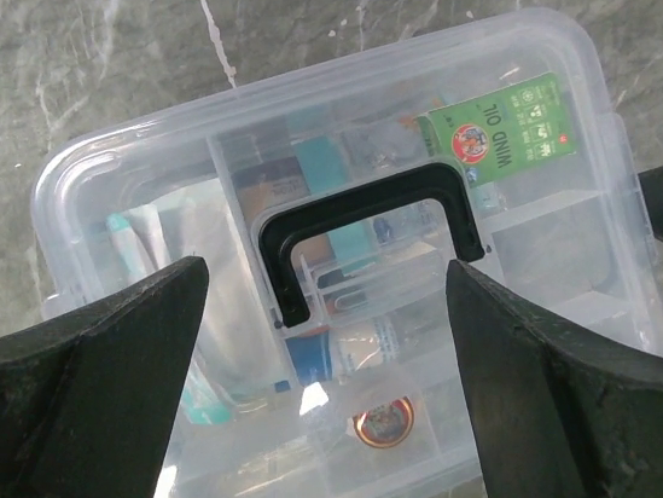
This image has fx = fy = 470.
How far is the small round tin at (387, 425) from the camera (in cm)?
19.1
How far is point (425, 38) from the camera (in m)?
0.176
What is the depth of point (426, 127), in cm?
18.0
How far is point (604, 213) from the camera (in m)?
0.189
